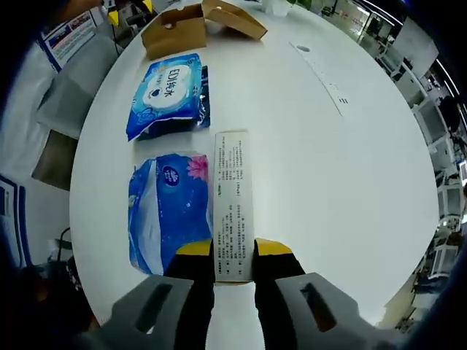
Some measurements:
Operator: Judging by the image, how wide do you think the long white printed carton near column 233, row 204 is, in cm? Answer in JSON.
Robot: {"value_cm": 2.7}
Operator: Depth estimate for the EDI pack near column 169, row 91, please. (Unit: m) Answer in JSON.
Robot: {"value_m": 0.186}
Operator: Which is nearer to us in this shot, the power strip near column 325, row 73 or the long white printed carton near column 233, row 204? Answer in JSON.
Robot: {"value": "long white printed carton"}
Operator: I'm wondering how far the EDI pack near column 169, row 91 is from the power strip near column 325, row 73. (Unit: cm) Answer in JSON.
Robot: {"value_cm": 34.3}
